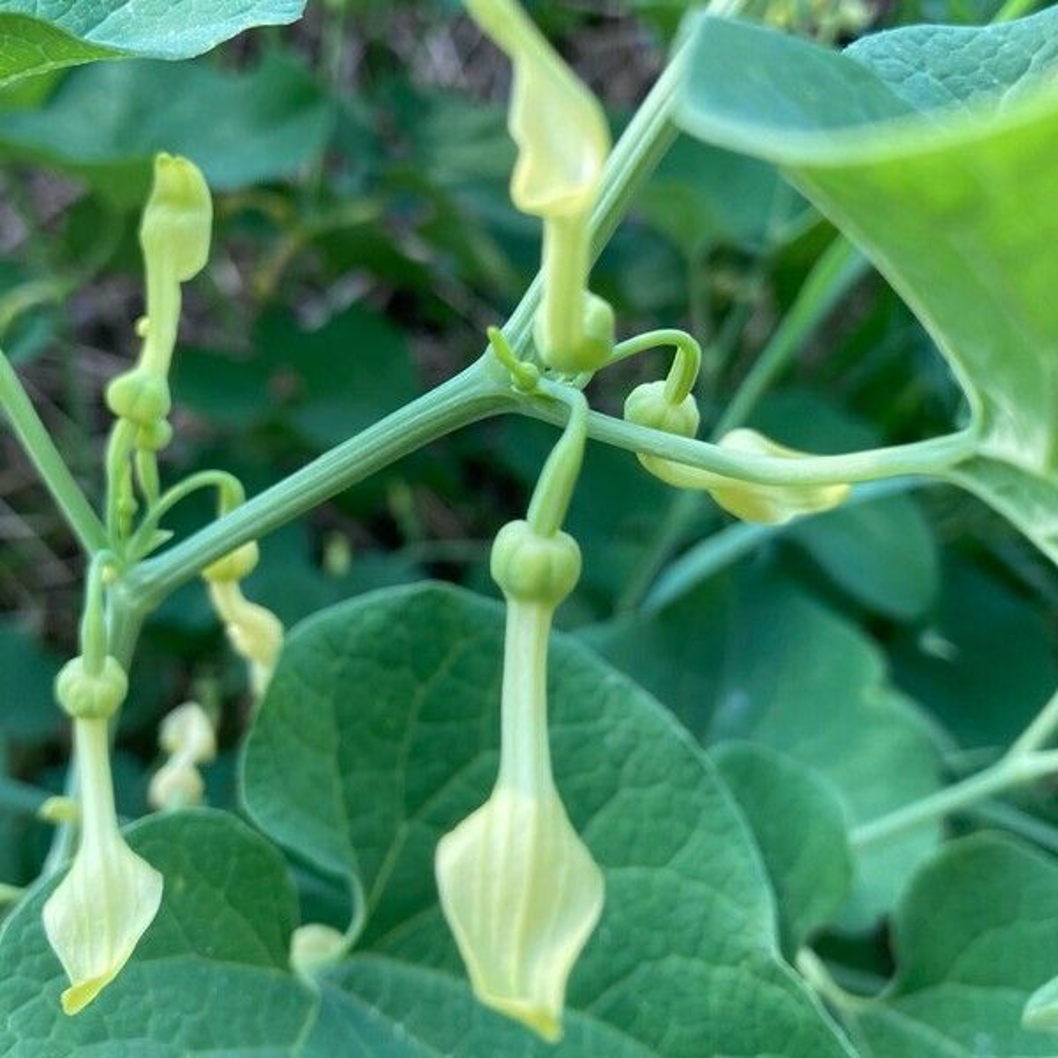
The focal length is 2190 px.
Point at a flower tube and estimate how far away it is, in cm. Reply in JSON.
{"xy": [526, 819], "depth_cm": 11.7}
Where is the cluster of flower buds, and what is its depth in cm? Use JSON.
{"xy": [159, 327], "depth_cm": 14.6}
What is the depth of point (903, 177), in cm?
9.6
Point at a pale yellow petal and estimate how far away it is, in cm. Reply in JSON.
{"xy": [99, 884], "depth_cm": 13.0}
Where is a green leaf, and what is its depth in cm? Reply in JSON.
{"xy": [619, 782], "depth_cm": 16.2}
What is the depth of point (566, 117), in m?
0.099
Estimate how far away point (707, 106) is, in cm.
9.9
